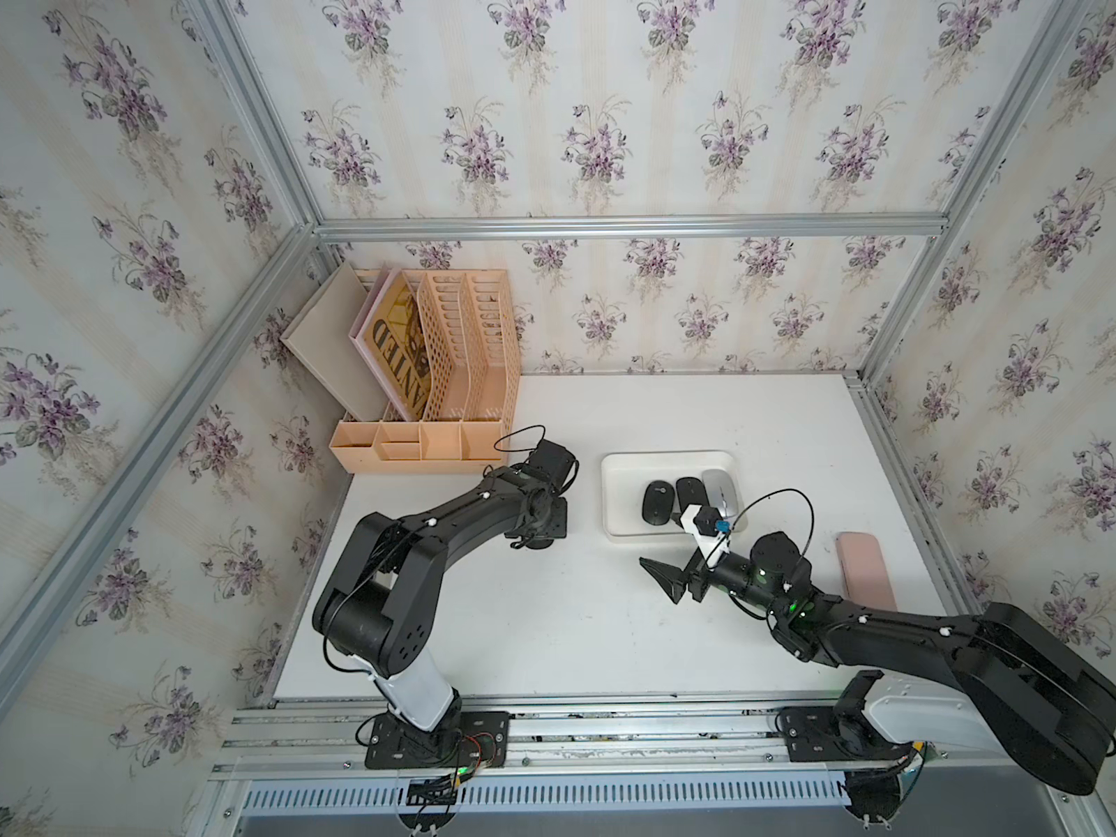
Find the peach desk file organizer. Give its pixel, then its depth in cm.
(420, 369), 106.6 cm
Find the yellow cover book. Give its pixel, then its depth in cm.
(393, 337), 96.6 cm
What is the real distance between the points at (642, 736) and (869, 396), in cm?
93.9
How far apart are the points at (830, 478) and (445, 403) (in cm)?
85.2
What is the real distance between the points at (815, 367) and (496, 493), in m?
0.953
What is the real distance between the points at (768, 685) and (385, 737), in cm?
57.8
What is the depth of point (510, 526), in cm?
63.5
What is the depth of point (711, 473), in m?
1.043
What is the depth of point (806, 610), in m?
0.665
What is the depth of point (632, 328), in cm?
118.0
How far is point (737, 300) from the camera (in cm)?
113.6
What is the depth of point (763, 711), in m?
0.781
